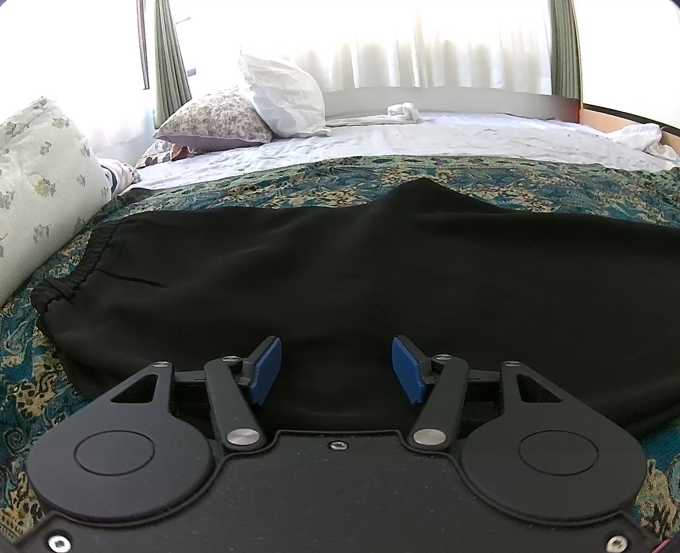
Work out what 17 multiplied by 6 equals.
17 multiplied by 6 equals 102.
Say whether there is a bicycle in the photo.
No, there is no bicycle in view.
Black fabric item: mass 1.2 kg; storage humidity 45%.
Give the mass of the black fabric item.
1.2 kg
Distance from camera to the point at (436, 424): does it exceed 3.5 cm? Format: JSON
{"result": true}
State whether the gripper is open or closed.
It is open.
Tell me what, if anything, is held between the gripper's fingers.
The gripper isn't visibly holding anything, though dark fabric lies just beyond its fingers.
